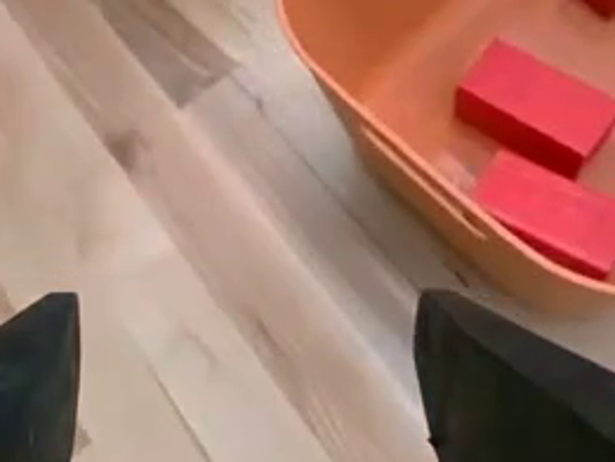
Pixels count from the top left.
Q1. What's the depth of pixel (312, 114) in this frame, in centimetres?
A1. roughly 39.0 centimetres

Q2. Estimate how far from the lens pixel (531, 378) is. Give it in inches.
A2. roughly 3.2 inches

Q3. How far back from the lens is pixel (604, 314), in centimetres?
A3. roughly 34.6 centimetres

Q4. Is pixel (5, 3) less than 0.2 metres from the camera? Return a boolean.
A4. false

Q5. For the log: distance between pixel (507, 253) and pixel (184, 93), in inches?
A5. roughly 8.2 inches

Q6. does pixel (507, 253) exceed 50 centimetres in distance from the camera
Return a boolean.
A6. false

